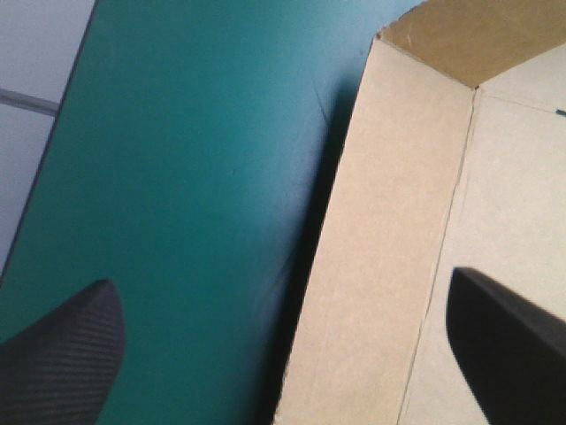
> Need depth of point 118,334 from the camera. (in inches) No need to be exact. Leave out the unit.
5
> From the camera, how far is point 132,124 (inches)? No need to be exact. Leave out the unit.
12
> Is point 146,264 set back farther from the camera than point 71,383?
yep
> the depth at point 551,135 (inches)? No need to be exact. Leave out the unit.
12
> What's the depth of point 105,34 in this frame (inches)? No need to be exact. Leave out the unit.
12
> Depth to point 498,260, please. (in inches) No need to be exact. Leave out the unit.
12
